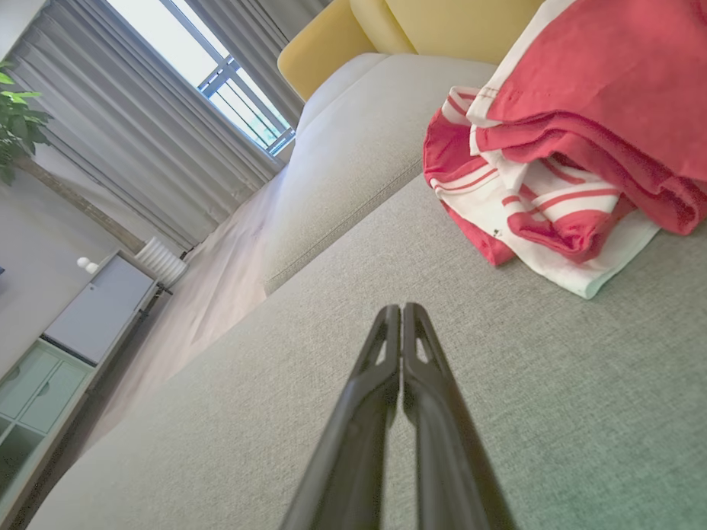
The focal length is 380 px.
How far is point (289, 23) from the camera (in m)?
2.974
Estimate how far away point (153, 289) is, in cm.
274.2
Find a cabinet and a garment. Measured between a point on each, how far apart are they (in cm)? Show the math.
Cabinet: at (99, 308), depth: about 227.7 cm
Garment: at (625, 134), depth: about 15.1 cm
Difference across the image: about 194.8 cm
Depth difference = 227.7 - 15.1 = 212.6 cm
Total distance = sqrt(difference across the image^2 + depth difference^2) = sqrt(194.8^2 + 212.6^2) = 288.4 cm
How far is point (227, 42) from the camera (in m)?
2.992
